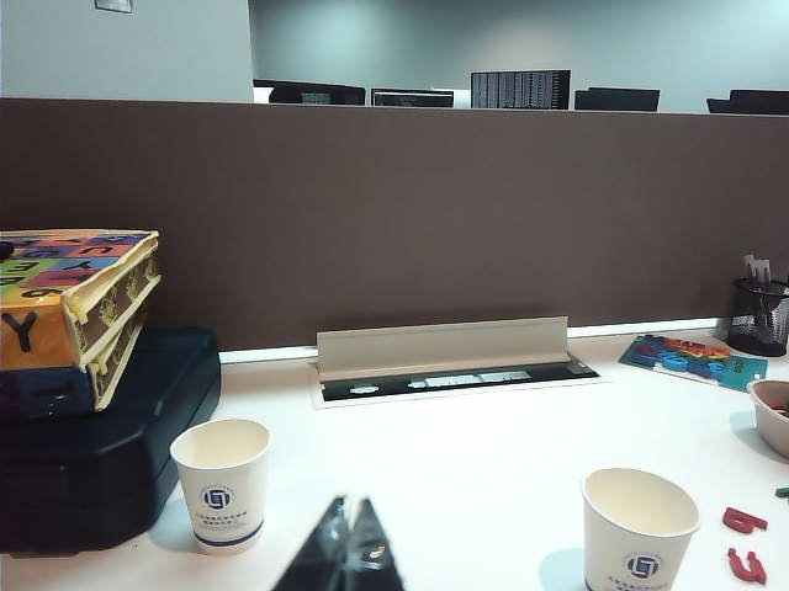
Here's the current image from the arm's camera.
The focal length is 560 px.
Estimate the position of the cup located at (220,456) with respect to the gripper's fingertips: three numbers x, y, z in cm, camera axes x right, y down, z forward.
[-14.2, 9.2, 36.4]
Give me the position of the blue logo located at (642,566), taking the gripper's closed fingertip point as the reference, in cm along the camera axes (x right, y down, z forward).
[16.0, 13.3, 26.1]
